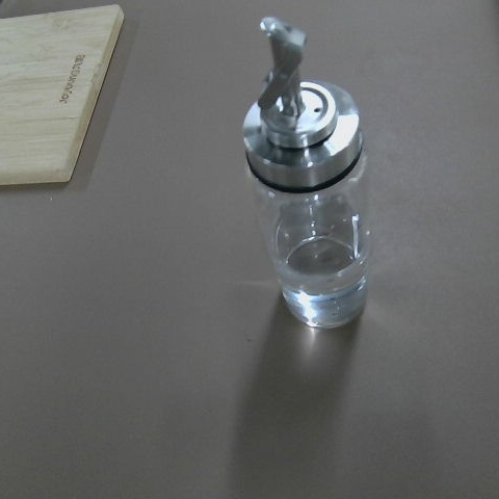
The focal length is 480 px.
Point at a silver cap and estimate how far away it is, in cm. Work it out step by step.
Location: (303, 135)
Edge pixels: (258, 100), (358, 117)
Span in pixels = sqrt((358 - 258)^2 + (117 - 100)^2) = 101 px
True span: about 4.4 cm
Distance = focal length * true span / span in pixels = 480 * 4.4 / 101 = 20.9 cm
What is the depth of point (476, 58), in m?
0.431
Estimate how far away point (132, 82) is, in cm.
49.3
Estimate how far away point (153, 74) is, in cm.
49.4
